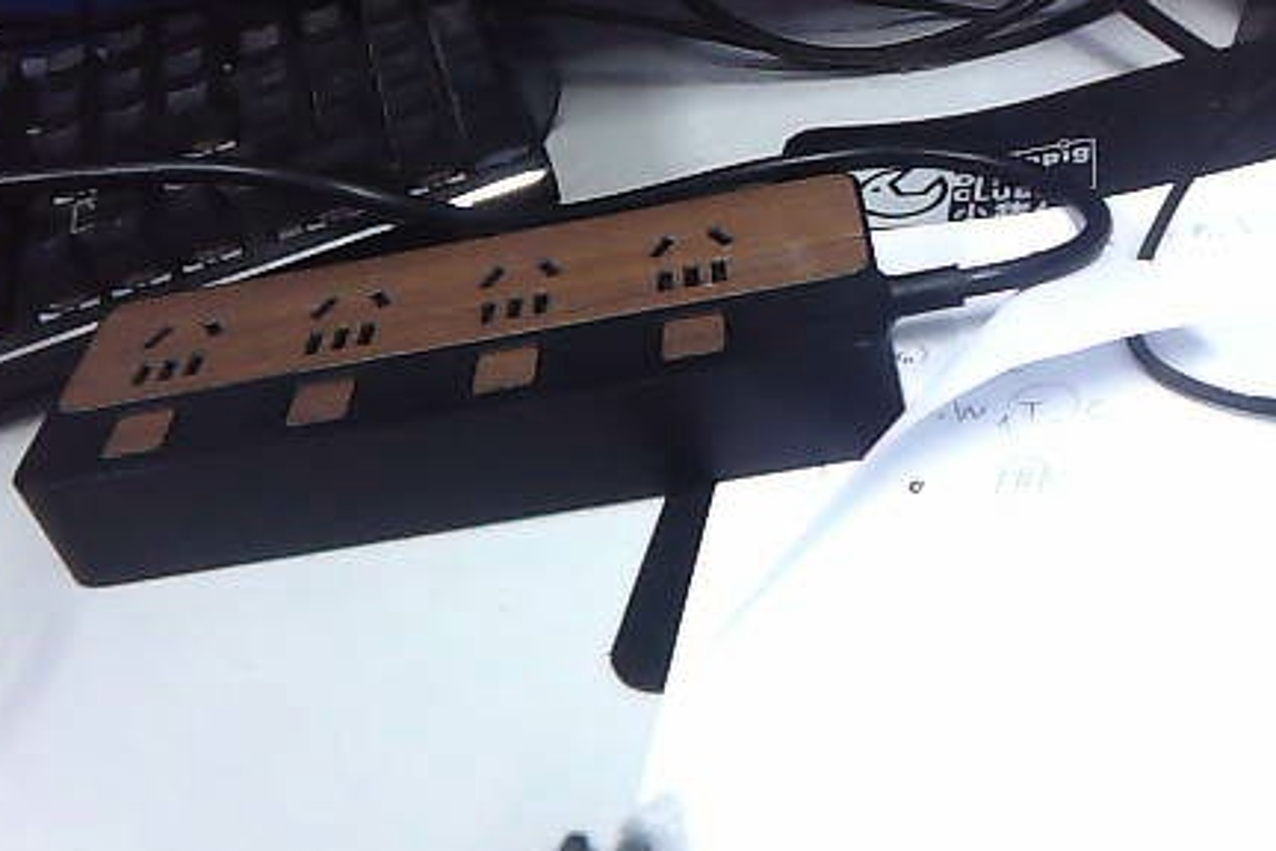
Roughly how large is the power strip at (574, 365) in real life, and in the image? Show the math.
Real size: about 19.5 cm
Edge pixels: (21, 469), (889, 307)
Size in pixels = sqrt((889 - 21)^2 + (469 - 307)^2) = 883 px
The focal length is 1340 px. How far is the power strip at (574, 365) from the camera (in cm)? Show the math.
Depth = focal length * real size / size in pixels = 1340 * 19.5 / 883 = 29.6 cm
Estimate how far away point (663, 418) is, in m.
0.29
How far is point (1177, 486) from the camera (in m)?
0.27
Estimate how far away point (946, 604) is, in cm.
25.7
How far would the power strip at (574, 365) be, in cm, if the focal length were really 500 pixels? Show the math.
Depth = focal length * real size / size in pixels = 500 * 19.5 / 883 = 11.0 cm
